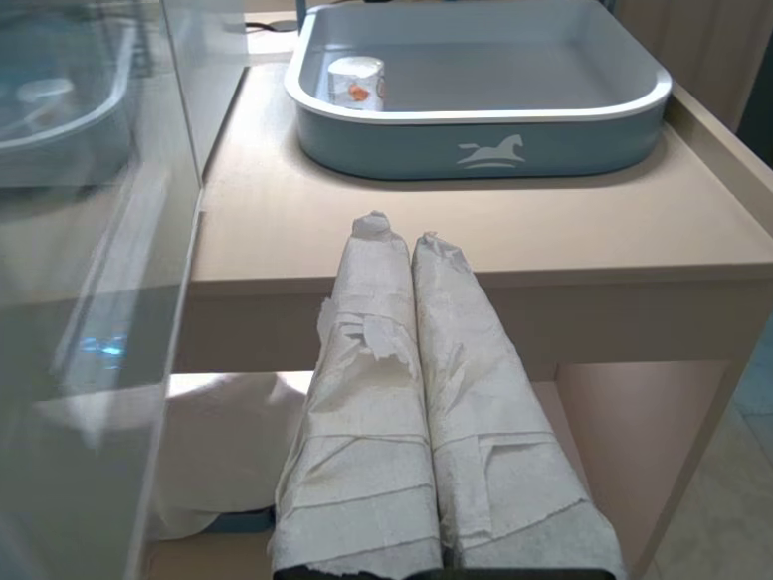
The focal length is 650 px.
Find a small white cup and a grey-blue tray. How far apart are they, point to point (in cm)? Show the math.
Small white cup: at (355, 83), depth ≈ 57.9 cm
Grey-blue tray: at (489, 144), depth ≈ 53.5 cm
Difference across the image ≈ 12.8 cm
Depth difference = 57.9 − 53.5 = 4.4 cm
Distance = √(difference across the image² + depth difference²) = √(12.8² + 4.4²) = 13.5 cm
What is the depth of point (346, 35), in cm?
79.4
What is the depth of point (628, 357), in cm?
52.1
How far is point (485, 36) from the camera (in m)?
0.790
